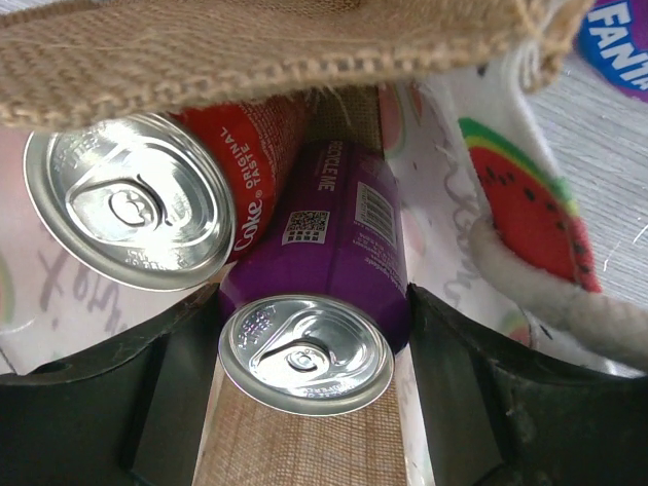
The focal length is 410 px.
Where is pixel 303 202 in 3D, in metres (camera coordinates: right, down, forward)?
(-0.007, -0.013, 0.136)

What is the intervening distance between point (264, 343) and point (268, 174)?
0.163 ft

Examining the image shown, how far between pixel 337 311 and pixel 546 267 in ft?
0.171

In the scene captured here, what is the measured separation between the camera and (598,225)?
21.2cm

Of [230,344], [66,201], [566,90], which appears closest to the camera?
[66,201]

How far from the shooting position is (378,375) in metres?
0.122

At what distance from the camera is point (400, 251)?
0.468 feet

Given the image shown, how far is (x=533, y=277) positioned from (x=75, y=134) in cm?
10.2

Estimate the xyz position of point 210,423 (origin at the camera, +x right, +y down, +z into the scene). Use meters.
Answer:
(-0.063, 0.101, 0.223)

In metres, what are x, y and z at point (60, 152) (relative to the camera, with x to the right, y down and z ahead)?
(-0.061, -0.021, 0.091)

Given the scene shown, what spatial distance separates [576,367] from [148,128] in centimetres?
9.7

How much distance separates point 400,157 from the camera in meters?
0.193

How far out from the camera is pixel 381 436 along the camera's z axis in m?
0.207

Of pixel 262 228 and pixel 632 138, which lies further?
pixel 632 138

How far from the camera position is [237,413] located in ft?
0.731

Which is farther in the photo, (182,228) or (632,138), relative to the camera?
(632,138)

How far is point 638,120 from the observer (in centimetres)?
18.0

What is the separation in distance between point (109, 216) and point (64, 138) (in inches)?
0.79

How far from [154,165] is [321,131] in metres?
0.116

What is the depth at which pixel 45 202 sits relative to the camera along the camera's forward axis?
0.323 feet

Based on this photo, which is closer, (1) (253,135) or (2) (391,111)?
(1) (253,135)

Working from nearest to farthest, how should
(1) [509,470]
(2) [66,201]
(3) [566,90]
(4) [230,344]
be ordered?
(1) [509,470]
(2) [66,201]
(4) [230,344]
(3) [566,90]

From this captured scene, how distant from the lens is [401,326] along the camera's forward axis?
0.122 metres
